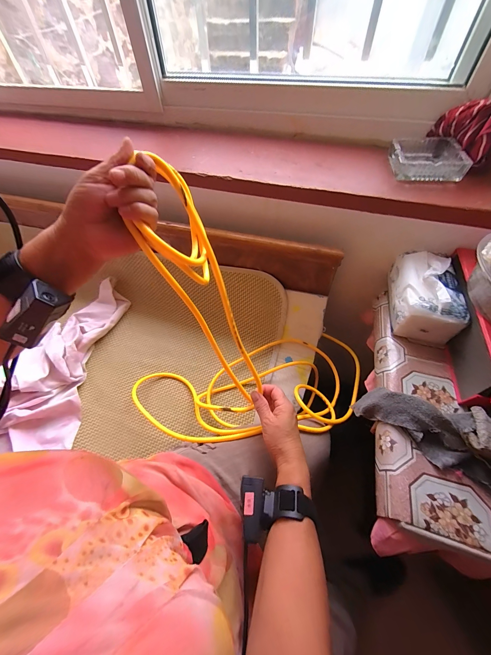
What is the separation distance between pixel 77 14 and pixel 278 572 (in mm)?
2203

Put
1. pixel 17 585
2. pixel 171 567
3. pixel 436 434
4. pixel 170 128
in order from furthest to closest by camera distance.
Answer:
pixel 170 128, pixel 436 434, pixel 171 567, pixel 17 585

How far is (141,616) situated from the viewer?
157 mm

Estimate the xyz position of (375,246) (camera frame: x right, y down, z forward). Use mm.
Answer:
(272, -168, 523)

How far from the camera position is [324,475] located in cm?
91.2

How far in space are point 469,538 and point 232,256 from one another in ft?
1.86

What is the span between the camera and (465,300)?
0.41 meters

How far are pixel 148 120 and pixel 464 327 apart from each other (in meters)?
0.86

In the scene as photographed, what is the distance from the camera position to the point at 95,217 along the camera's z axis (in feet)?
0.82

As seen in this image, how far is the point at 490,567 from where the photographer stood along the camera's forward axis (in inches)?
11.82

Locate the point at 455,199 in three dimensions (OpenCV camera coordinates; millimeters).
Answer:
(363, -222, 435)

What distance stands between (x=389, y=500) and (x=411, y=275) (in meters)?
0.36

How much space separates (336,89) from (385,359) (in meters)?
0.56

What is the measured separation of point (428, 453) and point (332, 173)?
1.686ft

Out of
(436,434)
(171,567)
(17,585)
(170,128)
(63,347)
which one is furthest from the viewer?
(170,128)

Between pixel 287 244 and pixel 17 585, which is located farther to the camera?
pixel 287 244

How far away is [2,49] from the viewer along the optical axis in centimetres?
103.4

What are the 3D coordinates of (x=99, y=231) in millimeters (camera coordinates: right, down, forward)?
(-149, -98, 256)

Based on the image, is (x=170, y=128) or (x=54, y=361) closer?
(x=54, y=361)

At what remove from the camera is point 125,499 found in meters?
0.22

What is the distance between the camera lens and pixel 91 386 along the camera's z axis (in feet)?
1.89

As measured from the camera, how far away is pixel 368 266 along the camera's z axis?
0.56 meters
